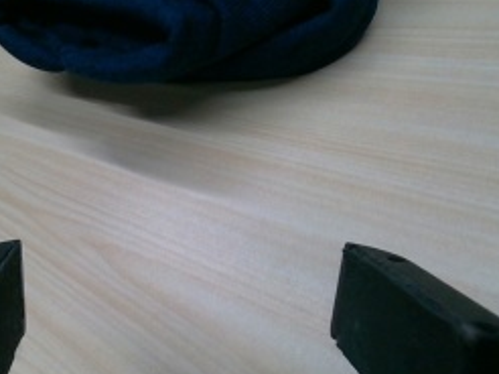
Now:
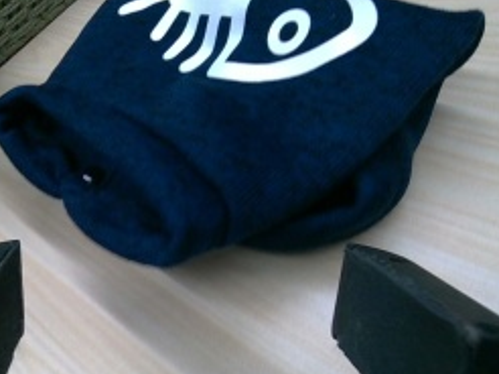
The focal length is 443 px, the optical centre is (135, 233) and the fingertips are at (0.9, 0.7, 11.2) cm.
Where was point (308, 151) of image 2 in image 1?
out of view
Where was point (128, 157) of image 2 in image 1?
out of view
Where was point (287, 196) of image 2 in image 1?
[270, 2]
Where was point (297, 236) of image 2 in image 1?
[283, 48]
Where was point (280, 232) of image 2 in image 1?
[267, 46]
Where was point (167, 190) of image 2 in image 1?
[162, 1]
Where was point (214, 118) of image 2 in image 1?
out of view
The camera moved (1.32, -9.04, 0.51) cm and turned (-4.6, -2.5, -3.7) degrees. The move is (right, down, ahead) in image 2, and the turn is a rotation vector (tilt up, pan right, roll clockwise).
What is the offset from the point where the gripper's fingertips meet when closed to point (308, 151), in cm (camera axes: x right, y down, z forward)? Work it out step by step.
Match in image 1: out of view, so can't triangulate
Depth: about 16.9 cm
Right of the camera = (x - centre x) * depth / focal length = (308 - 135) * 16.9 / 443 = 6.6 cm
Down from the camera = (y - centre y) * depth / focal length = (151 - 233) * 16.9 / 443 = -3.1 cm
Offset = (right, down, depth) - fingertips = (6.6, -3.1, 16.9) - (0.9, 0.7, 11.2) = (5.7, -3.8, 5.7) cm
Would closing now pinch that exact spot? no
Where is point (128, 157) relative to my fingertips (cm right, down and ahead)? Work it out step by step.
Match in image 1: out of view, so can't triangulate
Depth: about 18.1 cm
Right of the camera = (x - centre x) * depth / focal length = (128 - 135) * 18.1 / 443 = -0.3 cm
Down from the camera = (y - centre y) * depth / focal length = (157 - 233) * 18.1 / 443 = -3.1 cm
Offset = (right, down, depth) - fingertips = (-0.3, -3.1, 18.1) - (0.9, 0.7, 11.2) = (-1.2, -3.8, 6.9) cm
Would closing now pinch that exact spot? no
